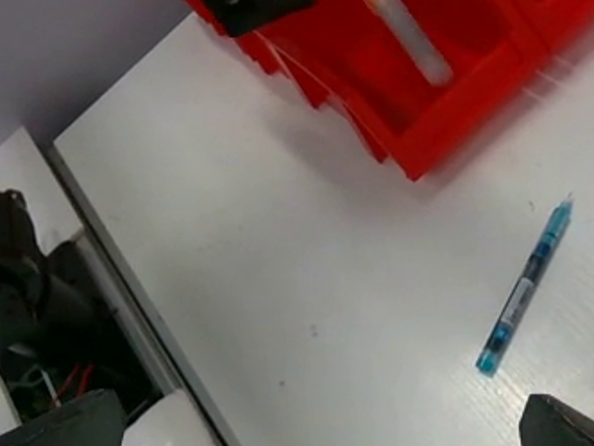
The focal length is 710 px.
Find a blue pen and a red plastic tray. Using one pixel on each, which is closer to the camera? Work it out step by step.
Blue pen: pixel (517, 301), depth ≈ 40.5 cm
Red plastic tray: pixel (498, 29), depth ≈ 45.4 cm
Compare the depths: 40.5 < 45.4
Closer: blue pen
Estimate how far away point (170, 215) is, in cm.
57.4
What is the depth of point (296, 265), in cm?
49.5
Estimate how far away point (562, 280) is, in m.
0.407
